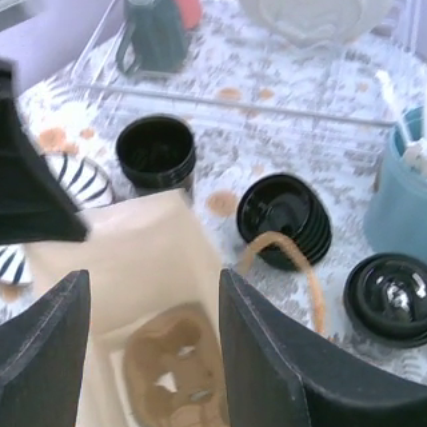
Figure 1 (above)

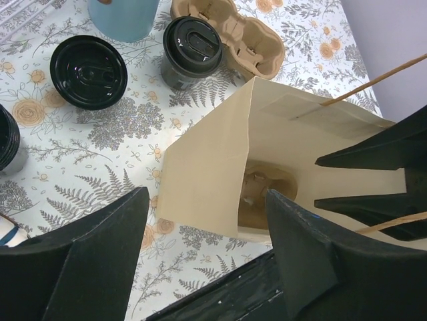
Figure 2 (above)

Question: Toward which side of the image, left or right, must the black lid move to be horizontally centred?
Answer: right

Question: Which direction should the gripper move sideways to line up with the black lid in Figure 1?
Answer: right

